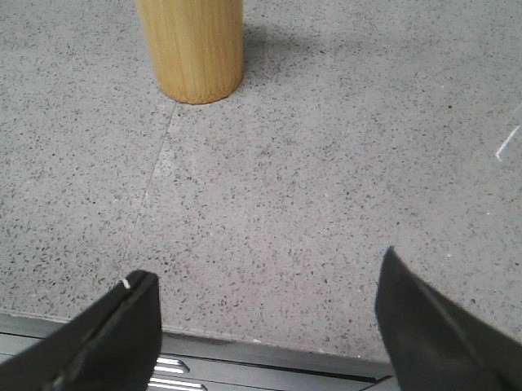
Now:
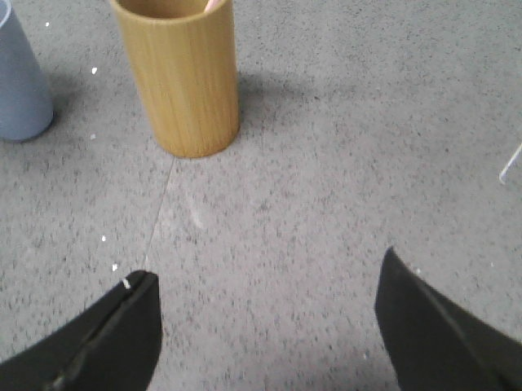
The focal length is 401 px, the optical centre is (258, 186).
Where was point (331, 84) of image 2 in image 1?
[337, 39]
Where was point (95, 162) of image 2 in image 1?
[97, 102]
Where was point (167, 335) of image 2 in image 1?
[165, 265]
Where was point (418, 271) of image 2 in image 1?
[415, 217]
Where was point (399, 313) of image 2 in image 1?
on the gripper
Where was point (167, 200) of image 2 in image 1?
[168, 141]
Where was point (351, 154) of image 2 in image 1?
[355, 106]
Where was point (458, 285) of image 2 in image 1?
[455, 231]
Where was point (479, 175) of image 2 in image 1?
[480, 131]
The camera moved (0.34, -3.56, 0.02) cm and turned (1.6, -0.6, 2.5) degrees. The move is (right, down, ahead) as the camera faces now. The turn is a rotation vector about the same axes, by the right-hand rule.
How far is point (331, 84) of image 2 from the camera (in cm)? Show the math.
In image 1: (337, 39)
Lens distortion: small
Corrected for the turn = (337, 39) rotated by (-1.6, 0.6, -2.5) degrees = (334, 48)
Shift in y = 48 − 84 = -36 px
Pixels from centre = 48 − 186 = -138 px
Depth = (focal length × move down − pixels from centre × move ahead) / shift = (401 × (-3.56) − (-138) × 0.02) / (-36) = (-1427.56 − (-2.76)) / (-36) = -1424.8 / (-36) = 39.6 cm
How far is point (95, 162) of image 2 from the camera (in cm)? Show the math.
In image 1: (97, 102)
Lens distortion: small
Corrected for the turn = (97, 102) rotated by (-1.6, 0.6, -2.5) degrees = (99, 121)
Shift in y = 121 − 162 = -41 px
Pixels from centre = 121 − 186 = -65 px
Depth = (focal length × move down − pixels from centre × move ahead) / shift = (401 × (-3.56) − (-65) × 0.02) / (-41) = (-1427.56 − (-1.3)) / (-41) = -1426.26 / (-41) = 34.8 cm
